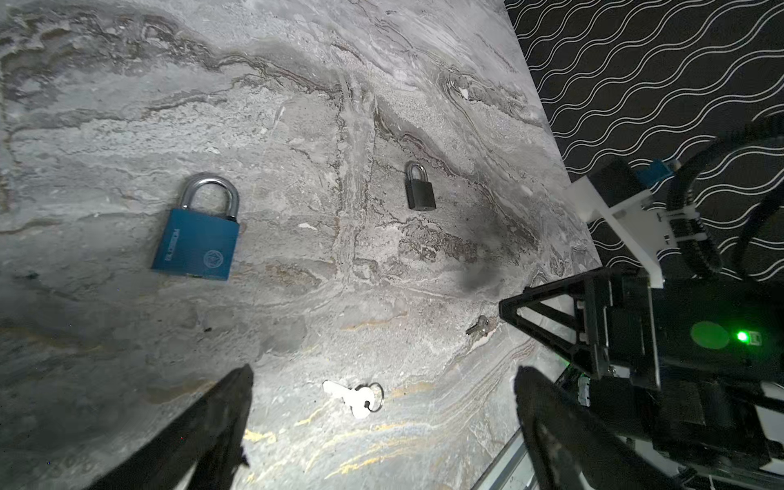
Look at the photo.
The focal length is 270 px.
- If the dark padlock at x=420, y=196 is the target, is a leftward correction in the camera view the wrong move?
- yes
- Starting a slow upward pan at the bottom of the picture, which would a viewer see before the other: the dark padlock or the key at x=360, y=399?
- the key
